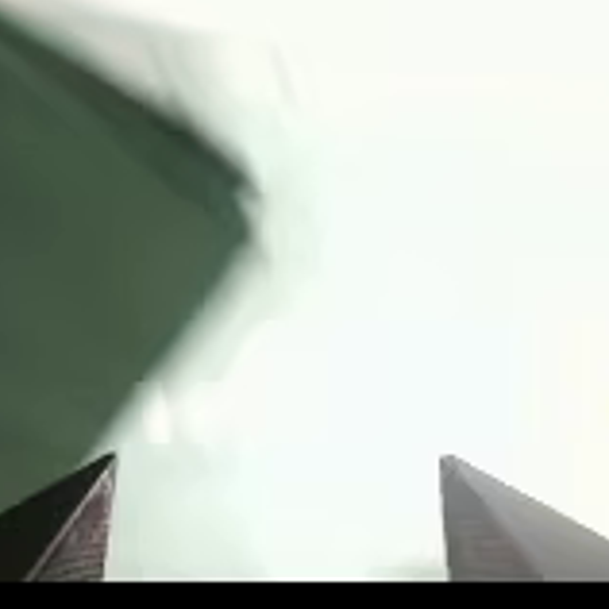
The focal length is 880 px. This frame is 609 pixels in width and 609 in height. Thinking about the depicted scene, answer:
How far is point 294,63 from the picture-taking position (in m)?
0.257

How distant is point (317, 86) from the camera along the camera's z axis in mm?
260

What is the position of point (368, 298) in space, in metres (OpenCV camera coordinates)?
(0.021, -0.002, 0.289)

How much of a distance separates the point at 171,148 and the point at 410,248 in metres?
0.081

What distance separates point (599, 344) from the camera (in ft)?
0.985

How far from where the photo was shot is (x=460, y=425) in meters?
0.312

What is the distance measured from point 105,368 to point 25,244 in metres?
0.051

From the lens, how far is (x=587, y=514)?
0.340 metres

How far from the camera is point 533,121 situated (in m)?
0.268

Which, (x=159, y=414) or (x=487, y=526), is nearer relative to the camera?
(x=487, y=526)

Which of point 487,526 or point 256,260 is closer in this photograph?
point 487,526

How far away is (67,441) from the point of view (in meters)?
0.315

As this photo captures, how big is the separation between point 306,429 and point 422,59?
0.132 meters

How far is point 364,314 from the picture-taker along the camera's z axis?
11.46 inches

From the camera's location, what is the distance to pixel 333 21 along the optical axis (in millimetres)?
253

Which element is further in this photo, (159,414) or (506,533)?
(159,414)

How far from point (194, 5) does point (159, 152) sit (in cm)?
4.4

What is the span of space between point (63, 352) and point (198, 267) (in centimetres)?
5.7

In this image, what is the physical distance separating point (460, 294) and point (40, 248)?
13.6cm

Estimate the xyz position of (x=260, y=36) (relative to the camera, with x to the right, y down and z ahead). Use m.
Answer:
(-0.013, -0.077, 0.254)

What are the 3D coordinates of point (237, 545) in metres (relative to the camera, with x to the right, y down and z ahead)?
(-0.026, 0.094, 0.342)
